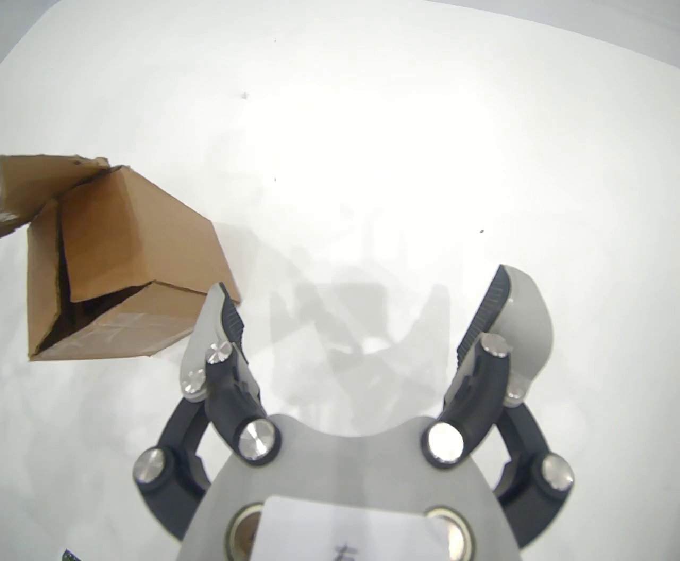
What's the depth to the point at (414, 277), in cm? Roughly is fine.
18 cm.

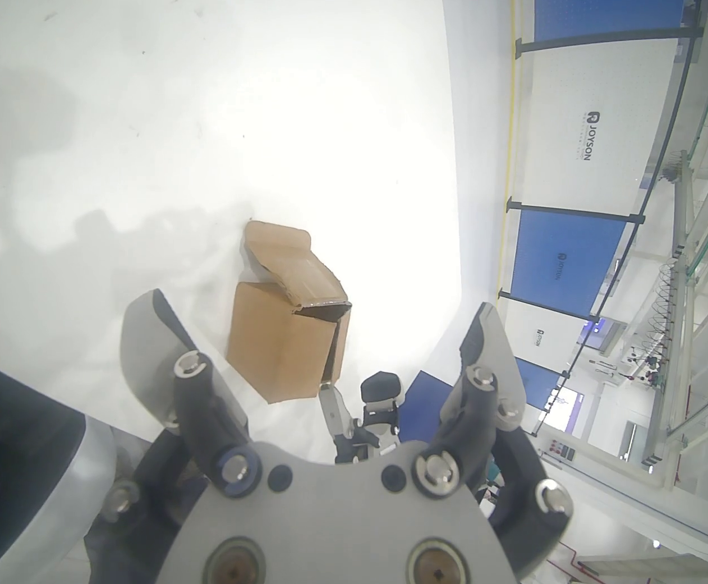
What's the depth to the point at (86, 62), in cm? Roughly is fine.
13 cm.

